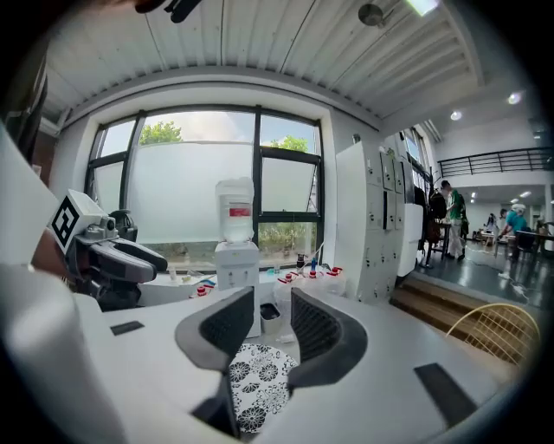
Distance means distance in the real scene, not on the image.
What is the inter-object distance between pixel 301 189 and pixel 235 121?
1243mm

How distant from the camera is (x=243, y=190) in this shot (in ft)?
2.885

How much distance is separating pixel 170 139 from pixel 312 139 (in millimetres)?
1925

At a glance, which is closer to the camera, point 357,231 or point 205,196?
point 357,231

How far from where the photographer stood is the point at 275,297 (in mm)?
1179

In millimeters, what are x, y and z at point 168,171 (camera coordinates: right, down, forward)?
(-1229, -620, 1224)

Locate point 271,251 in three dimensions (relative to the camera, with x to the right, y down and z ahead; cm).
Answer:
(-3.1, 34.7, 168.1)

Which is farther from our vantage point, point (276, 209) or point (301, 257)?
point (276, 209)

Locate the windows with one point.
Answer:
(209,186)

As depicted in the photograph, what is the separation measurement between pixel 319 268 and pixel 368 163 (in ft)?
4.349

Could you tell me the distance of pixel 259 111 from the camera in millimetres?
1383

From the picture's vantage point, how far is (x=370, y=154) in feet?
3.444

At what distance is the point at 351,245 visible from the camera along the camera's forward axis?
1.220m

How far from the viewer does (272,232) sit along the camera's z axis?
1663 mm

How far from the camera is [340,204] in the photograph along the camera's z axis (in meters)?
1.385

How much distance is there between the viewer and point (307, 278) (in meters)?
1.217

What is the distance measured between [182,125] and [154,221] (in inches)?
48.63

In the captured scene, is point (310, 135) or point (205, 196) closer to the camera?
point (205, 196)
